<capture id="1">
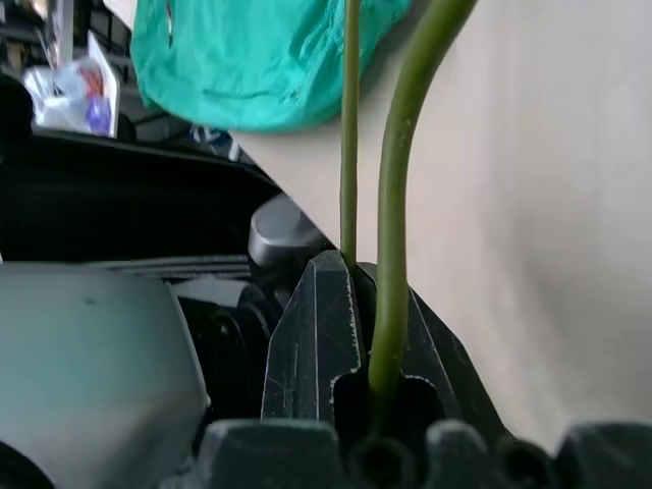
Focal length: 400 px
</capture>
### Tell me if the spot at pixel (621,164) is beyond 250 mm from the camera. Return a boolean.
False

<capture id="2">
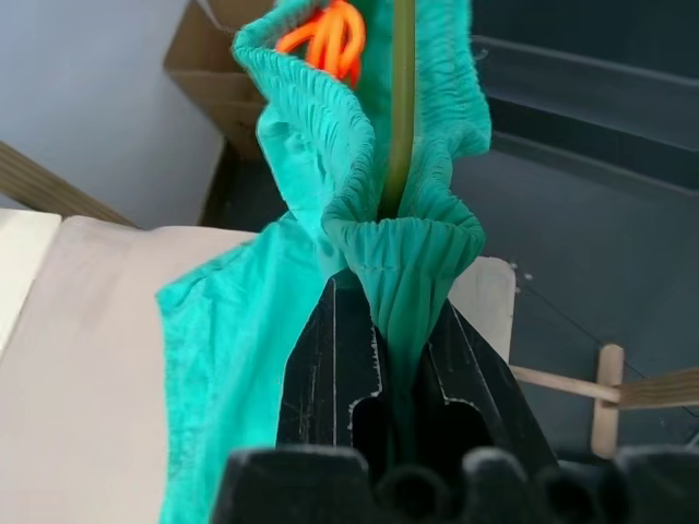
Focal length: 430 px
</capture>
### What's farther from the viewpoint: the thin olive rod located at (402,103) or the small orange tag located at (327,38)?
The small orange tag

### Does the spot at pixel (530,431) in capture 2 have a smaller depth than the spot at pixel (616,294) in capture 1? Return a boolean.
True

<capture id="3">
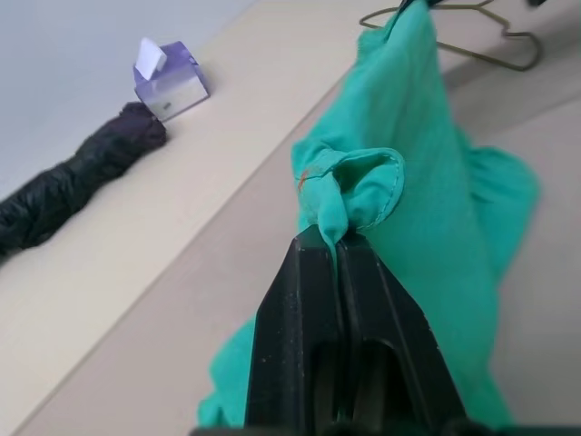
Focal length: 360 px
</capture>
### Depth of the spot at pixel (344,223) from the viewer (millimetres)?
84 mm

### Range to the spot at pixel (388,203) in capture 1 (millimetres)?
59 mm

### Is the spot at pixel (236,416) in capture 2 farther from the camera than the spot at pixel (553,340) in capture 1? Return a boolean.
True

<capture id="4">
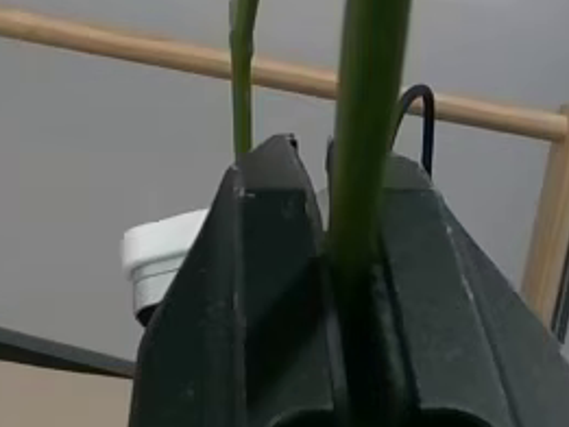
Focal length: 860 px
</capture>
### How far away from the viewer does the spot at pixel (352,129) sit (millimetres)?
67 mm

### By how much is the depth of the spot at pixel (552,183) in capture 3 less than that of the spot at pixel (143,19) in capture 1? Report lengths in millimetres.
101 mm

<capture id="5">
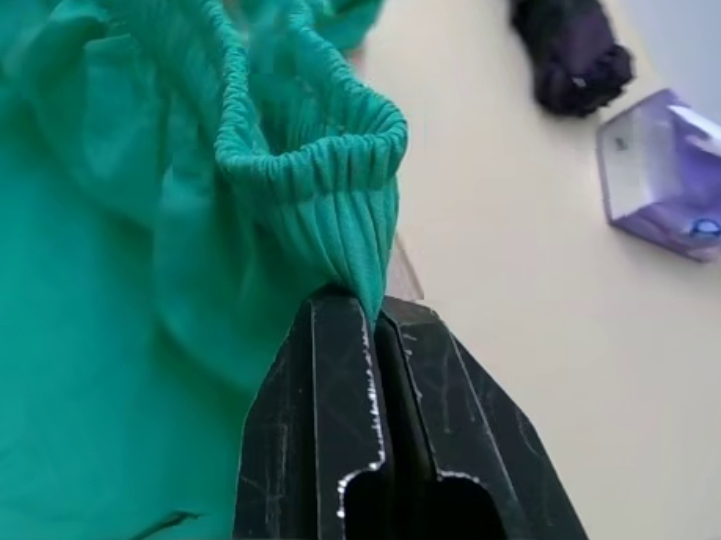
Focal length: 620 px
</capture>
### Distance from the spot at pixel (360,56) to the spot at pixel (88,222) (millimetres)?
233 mm

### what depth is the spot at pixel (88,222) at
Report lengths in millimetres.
225 mm

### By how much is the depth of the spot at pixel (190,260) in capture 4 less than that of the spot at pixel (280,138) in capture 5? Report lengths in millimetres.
42 mm

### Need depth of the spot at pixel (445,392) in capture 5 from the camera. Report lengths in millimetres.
66 mm

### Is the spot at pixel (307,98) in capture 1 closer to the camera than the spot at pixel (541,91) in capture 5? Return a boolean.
True

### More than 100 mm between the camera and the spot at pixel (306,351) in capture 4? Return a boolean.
False

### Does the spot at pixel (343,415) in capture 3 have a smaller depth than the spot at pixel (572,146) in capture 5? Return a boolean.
True

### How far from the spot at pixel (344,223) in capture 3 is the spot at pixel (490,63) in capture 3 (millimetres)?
357 mm

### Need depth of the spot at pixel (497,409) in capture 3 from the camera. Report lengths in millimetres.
174 mm

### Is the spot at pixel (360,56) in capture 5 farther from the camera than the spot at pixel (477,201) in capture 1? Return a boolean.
True

